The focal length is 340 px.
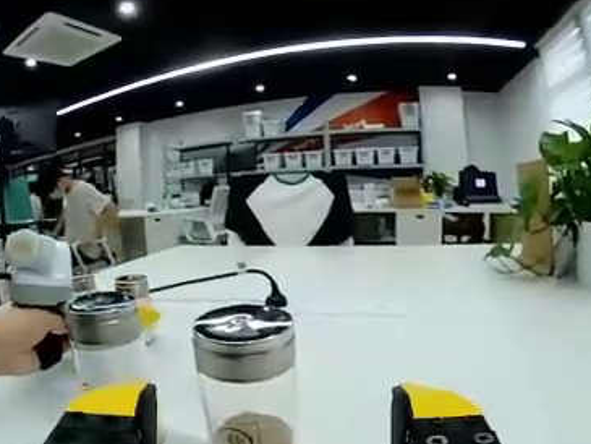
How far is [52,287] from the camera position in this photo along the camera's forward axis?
26.5 centimetres

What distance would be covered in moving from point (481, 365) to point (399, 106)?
16.878 feet

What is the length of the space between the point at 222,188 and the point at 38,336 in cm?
302.8

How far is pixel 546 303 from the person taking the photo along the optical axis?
1.446 feet

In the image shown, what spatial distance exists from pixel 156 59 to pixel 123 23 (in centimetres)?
127.7

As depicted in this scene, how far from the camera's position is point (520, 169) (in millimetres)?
744

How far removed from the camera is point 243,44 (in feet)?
12.614

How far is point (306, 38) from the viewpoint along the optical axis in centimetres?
378.5

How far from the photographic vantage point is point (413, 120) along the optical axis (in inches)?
187.97

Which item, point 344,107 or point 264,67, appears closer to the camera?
point 264,67

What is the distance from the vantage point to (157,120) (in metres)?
5.472

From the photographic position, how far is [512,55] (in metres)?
3.616

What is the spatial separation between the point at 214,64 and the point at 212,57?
0.088m

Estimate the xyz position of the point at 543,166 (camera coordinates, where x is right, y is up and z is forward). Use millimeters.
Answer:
(532, 124, 586)

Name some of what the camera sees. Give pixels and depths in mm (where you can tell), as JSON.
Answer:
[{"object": "white-filled bottle", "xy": [106, 341], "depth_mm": 180}, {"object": "clear bottle", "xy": [246, 399]}]

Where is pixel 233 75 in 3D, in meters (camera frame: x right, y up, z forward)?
(-0.912, 2.252, 4.843)

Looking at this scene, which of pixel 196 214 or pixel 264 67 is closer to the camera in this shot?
pixel 196 214

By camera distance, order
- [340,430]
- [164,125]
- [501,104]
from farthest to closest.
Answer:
[164,125] > [501,104] > [340,430]
